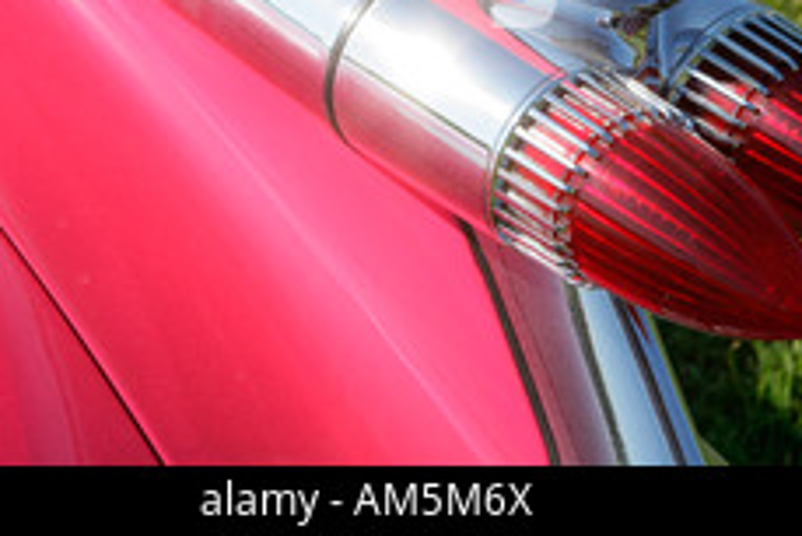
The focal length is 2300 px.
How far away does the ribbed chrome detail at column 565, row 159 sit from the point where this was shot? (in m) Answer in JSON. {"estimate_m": 0.858}
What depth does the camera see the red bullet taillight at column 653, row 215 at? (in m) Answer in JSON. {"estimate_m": 0.858}
